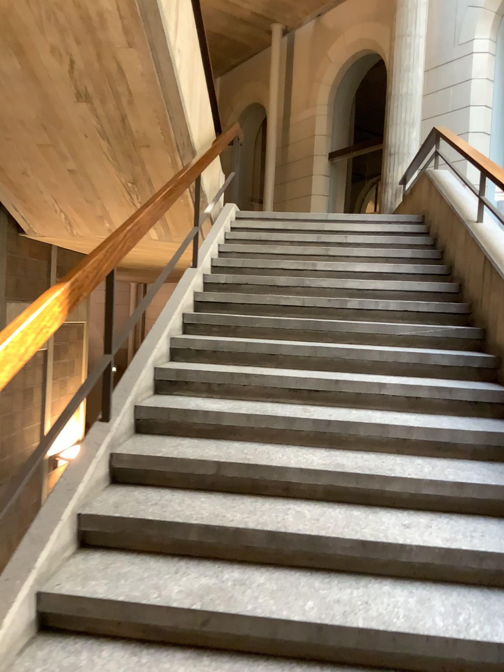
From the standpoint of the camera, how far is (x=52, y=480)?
2.13m

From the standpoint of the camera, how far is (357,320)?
3.71 m

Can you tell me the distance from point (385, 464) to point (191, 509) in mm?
873

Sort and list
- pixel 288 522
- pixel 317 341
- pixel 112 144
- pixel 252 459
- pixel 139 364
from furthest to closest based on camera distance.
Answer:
pixel 112 144
pixel 317 341
pixel 139 364
pixel 252 459
pixel 288 522

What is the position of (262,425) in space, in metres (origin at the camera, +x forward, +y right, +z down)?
(2.76, 0.06, 0.48)

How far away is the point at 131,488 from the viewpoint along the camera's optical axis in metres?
2.41

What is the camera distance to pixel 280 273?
14.6 feet

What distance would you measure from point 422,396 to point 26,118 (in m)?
3.79

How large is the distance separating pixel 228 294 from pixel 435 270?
1674 mm

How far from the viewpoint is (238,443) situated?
8.67ft

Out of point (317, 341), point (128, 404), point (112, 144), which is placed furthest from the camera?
point (112, 144)

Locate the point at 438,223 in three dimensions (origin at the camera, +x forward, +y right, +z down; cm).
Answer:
(483, 162, -91)

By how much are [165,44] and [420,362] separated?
2862mm

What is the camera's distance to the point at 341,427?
107 inches

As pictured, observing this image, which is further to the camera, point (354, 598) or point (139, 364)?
point (139, 364)

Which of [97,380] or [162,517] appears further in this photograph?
[97,380]

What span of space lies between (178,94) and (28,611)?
3698mm

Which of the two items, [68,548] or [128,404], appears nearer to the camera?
[68,548]

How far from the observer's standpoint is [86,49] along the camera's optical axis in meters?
3.92

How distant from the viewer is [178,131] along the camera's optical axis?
455cm

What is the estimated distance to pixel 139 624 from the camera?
5.97 ft

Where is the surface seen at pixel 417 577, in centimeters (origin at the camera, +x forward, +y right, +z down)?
(203, 61, 91)

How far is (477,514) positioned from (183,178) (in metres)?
2.42
